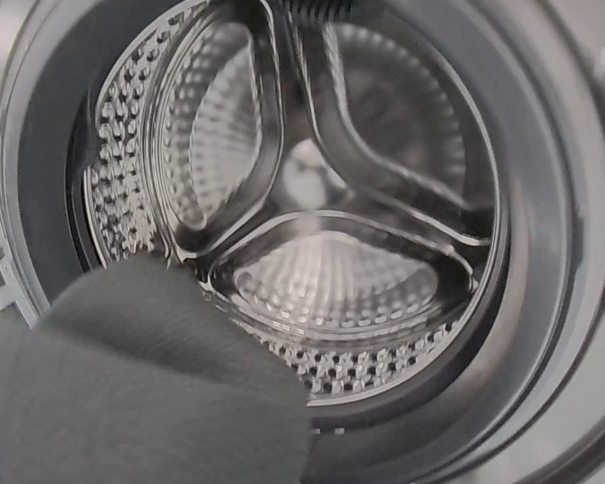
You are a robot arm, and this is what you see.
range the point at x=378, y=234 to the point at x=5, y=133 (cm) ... 39.3
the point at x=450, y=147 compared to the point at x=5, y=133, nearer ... point at x=5, y=133
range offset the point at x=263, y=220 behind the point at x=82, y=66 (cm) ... 30.2
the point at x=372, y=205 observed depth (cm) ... 40.8
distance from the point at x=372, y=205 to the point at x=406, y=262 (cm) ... 8.7
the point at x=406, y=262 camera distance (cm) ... 42.8
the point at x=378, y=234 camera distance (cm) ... 42.3
